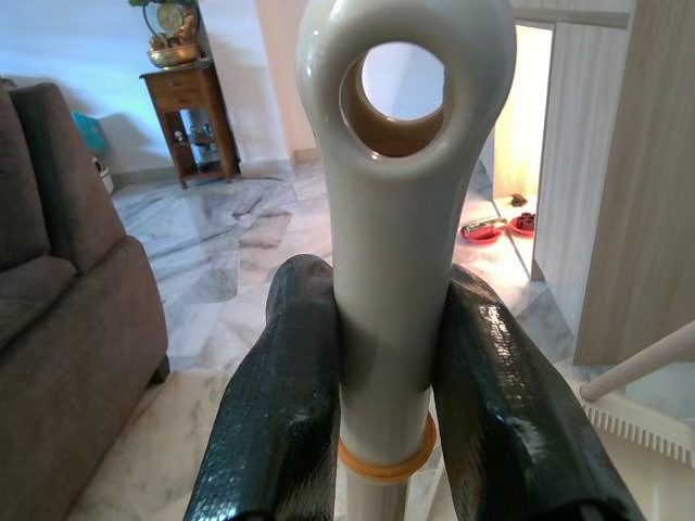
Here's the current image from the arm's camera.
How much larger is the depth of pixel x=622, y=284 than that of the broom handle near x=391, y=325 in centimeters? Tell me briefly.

84.7 centimetres.

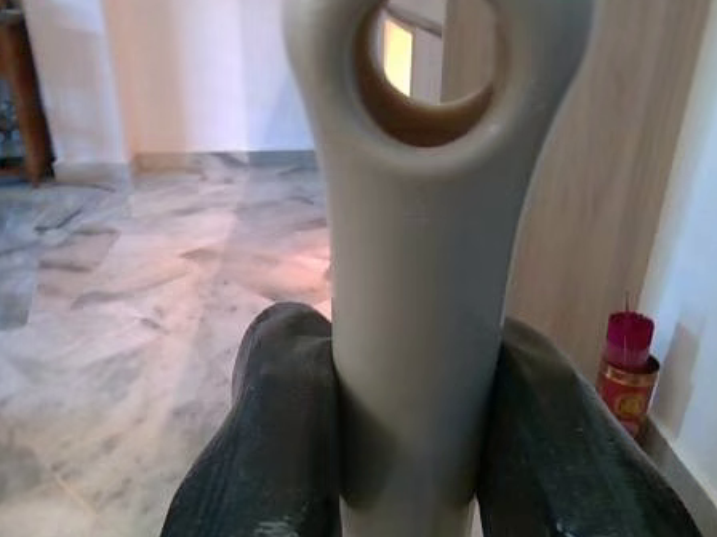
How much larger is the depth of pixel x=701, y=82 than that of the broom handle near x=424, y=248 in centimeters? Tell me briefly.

98.0 centimetres.

